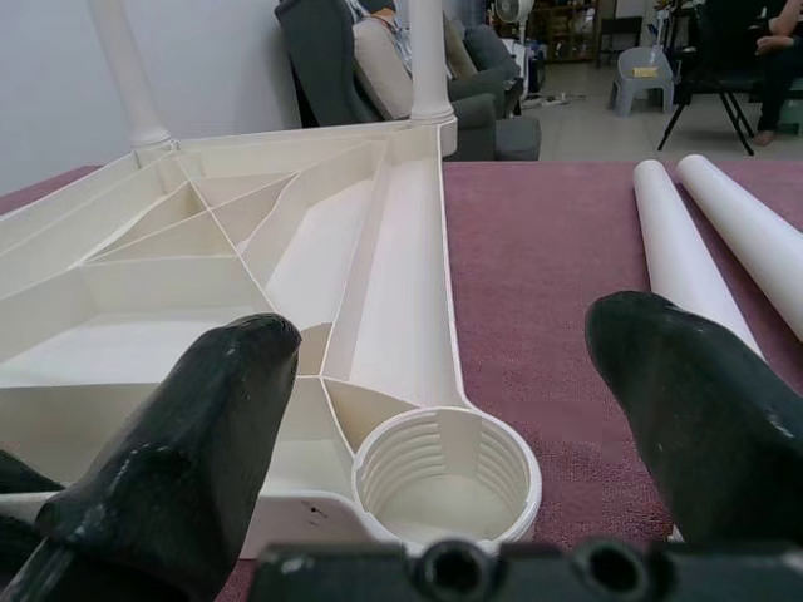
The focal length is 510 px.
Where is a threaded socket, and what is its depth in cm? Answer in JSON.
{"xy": [442, 470], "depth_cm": 16.7}
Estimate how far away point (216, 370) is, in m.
0.071
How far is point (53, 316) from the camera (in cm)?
26.9
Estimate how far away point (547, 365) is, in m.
0.235
